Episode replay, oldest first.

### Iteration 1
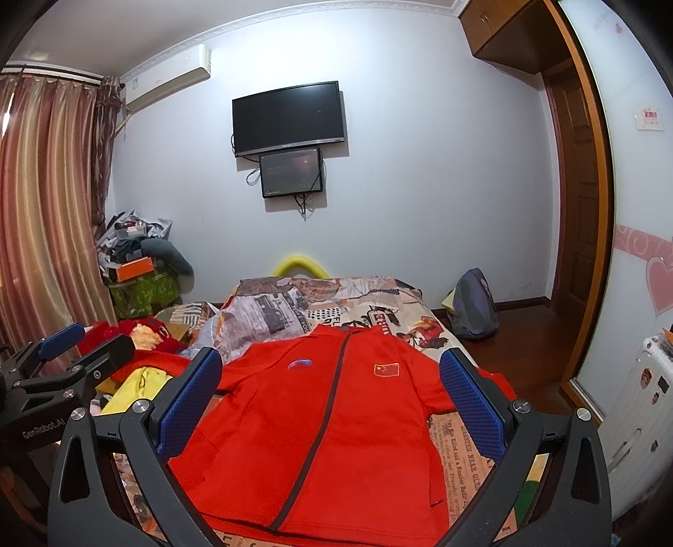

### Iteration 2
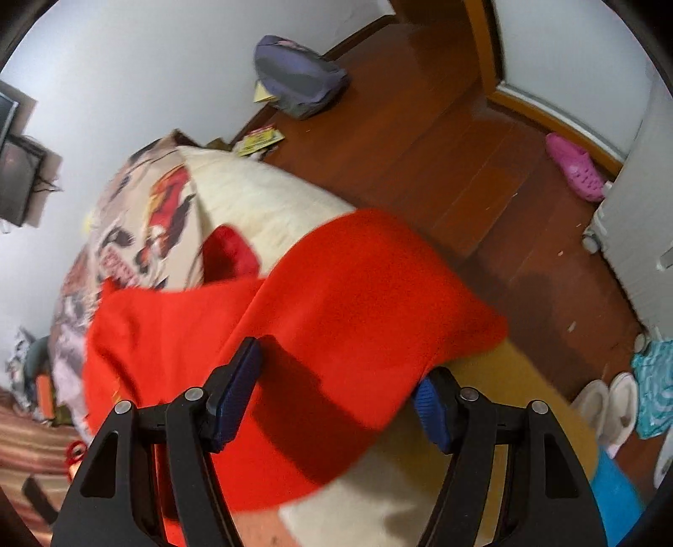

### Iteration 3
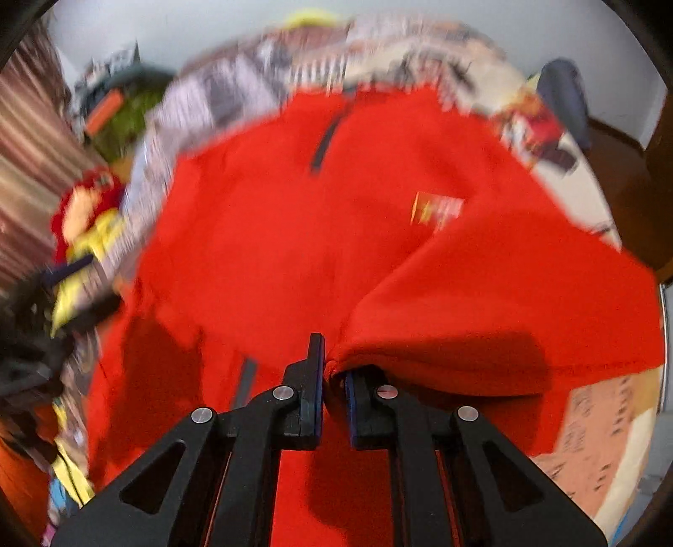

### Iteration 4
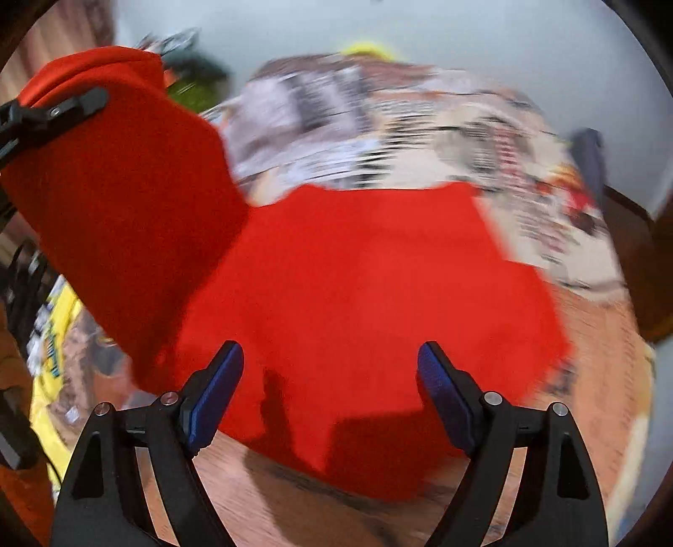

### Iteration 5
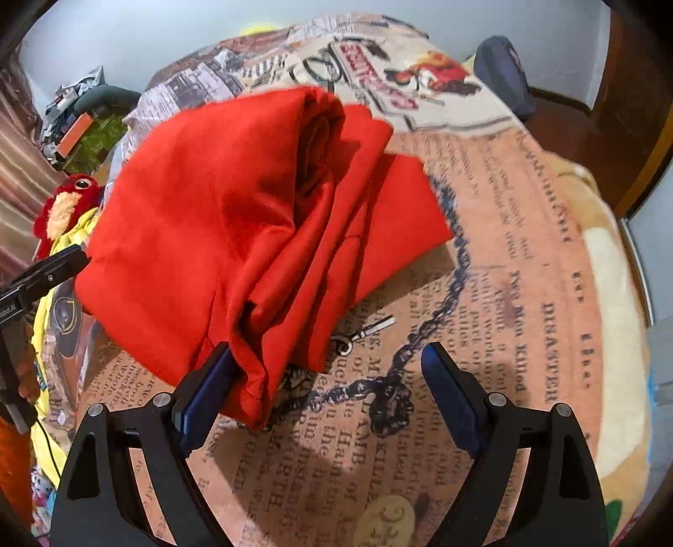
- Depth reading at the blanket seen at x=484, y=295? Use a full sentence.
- In camera coordinates, the blanket seen at x=484, y=295 has a depth of 0.15 metres.
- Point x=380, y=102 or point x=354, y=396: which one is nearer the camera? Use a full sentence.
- Of point x=380, y=102 and point x=354, y=396, the lower depth value goes to point x=354, y=396.
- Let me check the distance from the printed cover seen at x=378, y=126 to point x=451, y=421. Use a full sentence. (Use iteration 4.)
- distance from the printed cover seen at x=378, y=126 to point x=451, y=421 is roughly 0.47 metres
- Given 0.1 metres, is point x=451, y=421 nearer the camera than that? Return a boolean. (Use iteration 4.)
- true
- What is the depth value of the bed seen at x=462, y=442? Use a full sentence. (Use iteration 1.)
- From the lens, the bed seen at x=462, y=442 is about 0.33 metres away.
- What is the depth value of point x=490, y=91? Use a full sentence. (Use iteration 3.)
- Point x=490, y=91 appears at a camera distance of 0.24 metres.
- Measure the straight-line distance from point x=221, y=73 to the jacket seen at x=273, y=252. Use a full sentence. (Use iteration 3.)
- In the real scene, point x=221, y=73 and the jacket seen at x=273, y=252 are separated by 0.46 metres, point to point.
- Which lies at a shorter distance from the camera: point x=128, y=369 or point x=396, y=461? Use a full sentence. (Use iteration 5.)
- Of the two, point x=128, y=369 and point x=396, y=461, the one nearest the camera is point x=396, y=461.
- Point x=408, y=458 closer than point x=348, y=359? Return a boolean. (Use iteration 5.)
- true
